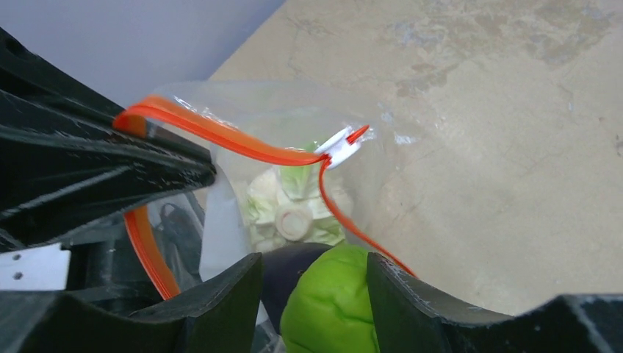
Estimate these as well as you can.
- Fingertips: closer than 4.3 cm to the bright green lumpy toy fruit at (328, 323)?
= Yes.
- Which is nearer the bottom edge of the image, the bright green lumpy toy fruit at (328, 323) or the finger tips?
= The bright green lumpy toy fruit at (328, 323).
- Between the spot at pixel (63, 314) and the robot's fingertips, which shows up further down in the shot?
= The spot at pixel (63, 314).
